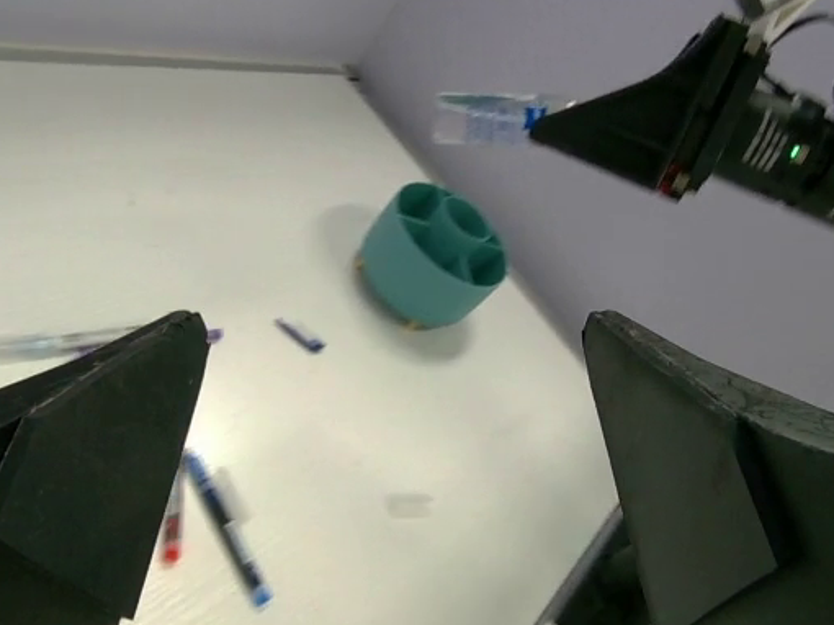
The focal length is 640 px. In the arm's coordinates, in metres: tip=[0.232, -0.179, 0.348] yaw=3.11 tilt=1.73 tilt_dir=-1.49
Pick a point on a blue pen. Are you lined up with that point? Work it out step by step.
Blue pen: pixel (226, 526)
Spot straight below the gripper: below the image
Gap right in the image ≈ 0.066 m
Gap up in the image ≈ 0.114 m
Image right, in the arm's axes = (cos(yaw), sin(yaw)) = (cos(3.11), sin(3.11)) = (-1.000, 0.032)
Image up, in the arm's axes = (-sin(yaw), cos(yaw)) = (-0.032, -1.000)
Move = gap right × image right + gap up × image up = 0.066 × (-1.000, 0.032) + 0.114 × (-0.032, -1.000) = (-0.070, -0.112) m
Goal = tip + move = (0.232, -0.179) + (-0.070, -0.112) = (0.162, -0.291) m
Length of the move = √((-0.070)² + (-0.112)²) = 0.132 m
Lined up (within 0.02 m)? 0.132 ≥ 0.02, so no
